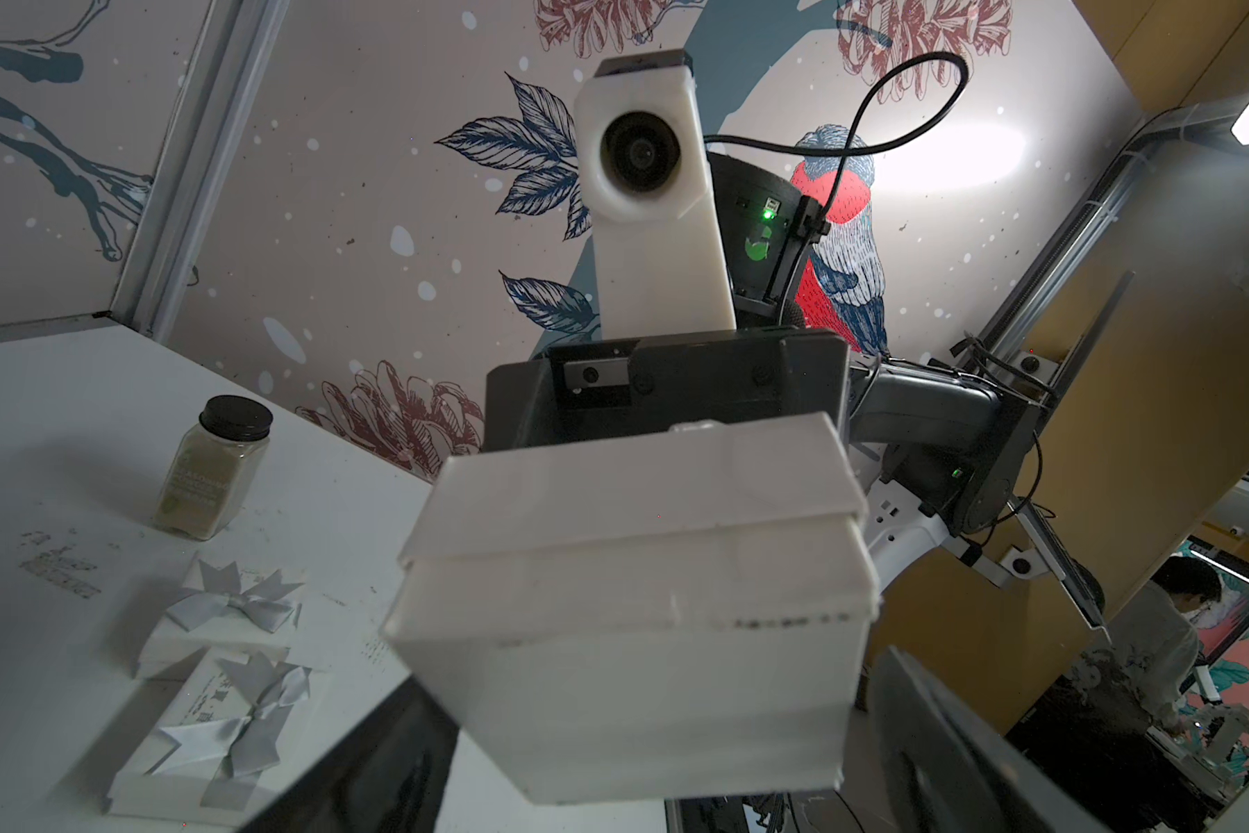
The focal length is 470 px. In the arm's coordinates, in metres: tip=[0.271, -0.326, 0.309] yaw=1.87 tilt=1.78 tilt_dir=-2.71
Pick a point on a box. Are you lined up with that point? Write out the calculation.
Box: at (160, 793)
Going straight down, the gripper lands at: (664, 671)
Offset right in the image ~ -0.141 m
Offset up in the image ~ 0.112 m, after correcting for the viewing angle (in raw pixels, the point is below the landing spot)
Image right, in the arm's axes = (cos(yaw), sin(yaw)) = (cos(1.87), sin(1.87)) = (-0.295, 0.956)
Image up, in the arm's axes = (-sin(yaw), cos(yaw)) = (-0.956, -0.295)
Move = offset right * image right + offset up * image up = -0.141 * (-0.295, 0.956) + 0.112 * (-0.956, -0.295) = (-0.065, -0.168) m
Goal = tip + move = (0.271, -0.326) + (-0.065, -0.168) = (0.206, -0.494) m
Distance to move = sqrt((-0.065)**2 + (-0.168)**2) = 0.180 m
Lined up (within 0.02 m)? 0.180 >= 0.02, so no
